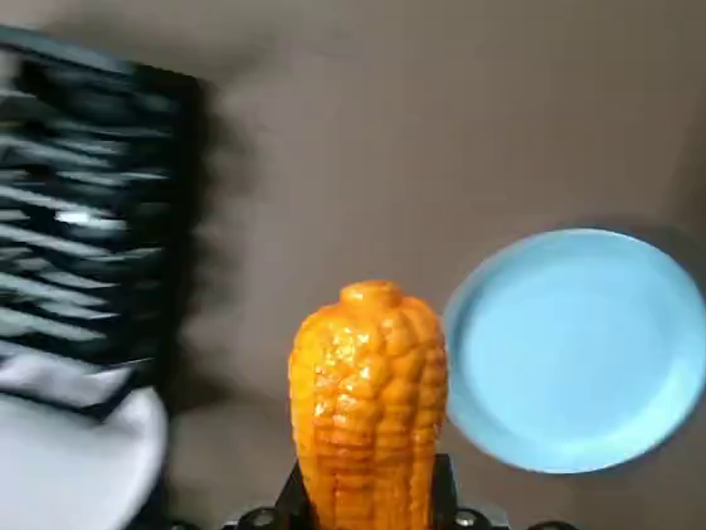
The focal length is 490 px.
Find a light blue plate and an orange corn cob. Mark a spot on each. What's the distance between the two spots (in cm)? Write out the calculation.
Light blue plate: pixel (580, 330), depth ≈ 35.0 cm
Orange corn cob: pixel (368, 370), depth ≈ 10.6 cm
Gap in the image plane ≈ 13.5 cm
Depth gap = 35.0 − 10.6 = 24.4 cm
Distance = √(gap in the image plane² + depth gap²) = √(13.5² + 24.4²) = 27.9 cm
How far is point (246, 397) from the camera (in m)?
0.391
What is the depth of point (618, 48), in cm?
29.5
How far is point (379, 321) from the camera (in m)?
0.110
